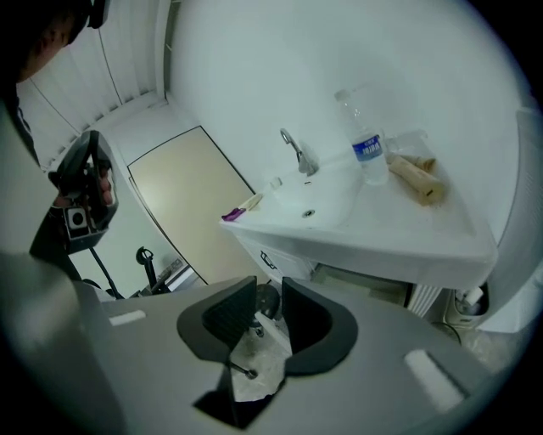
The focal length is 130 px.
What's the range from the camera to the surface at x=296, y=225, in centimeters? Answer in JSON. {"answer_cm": 56.2}
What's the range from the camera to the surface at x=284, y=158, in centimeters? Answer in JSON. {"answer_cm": 74.2}
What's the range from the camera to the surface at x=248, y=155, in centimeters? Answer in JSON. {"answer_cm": 97.1}
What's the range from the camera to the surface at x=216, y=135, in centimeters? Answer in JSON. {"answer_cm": 107.4}
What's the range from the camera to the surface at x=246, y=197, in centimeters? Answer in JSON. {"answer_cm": 124.9}
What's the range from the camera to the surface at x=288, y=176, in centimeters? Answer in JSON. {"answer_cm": 79.4}
